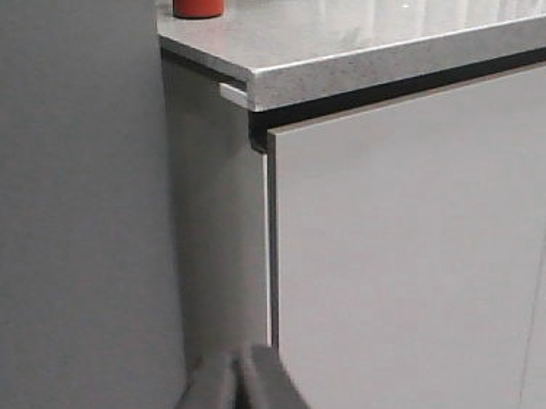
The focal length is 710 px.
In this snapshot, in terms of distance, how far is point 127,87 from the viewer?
594 mm

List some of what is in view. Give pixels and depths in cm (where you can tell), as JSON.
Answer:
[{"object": "speckled grey countertop", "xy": [421, 12]}, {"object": "light grey cabinet door", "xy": [407, 273], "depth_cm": 93.3}]

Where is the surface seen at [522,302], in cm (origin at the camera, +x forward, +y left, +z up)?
(113.1, -38.6, -15.2)

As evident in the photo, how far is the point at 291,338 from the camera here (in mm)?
852

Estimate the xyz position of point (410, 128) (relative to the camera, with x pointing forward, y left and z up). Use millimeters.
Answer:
(847, -161, 90)

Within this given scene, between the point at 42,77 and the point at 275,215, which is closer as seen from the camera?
the point at 42,77

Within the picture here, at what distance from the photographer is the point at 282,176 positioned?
2.500 ft

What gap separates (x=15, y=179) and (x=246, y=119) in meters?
0.282

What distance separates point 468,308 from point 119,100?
2.156 feet

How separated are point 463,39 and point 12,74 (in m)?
0.514

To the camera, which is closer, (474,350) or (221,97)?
(221,97)

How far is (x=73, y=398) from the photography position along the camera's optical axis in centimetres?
65.7

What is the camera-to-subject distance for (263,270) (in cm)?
81.8

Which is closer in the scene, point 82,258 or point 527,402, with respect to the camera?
point 82,258

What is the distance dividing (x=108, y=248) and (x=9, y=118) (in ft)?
0.506

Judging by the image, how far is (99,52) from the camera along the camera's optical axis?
0.565m

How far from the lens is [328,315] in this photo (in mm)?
875

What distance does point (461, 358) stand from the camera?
1.085 meters
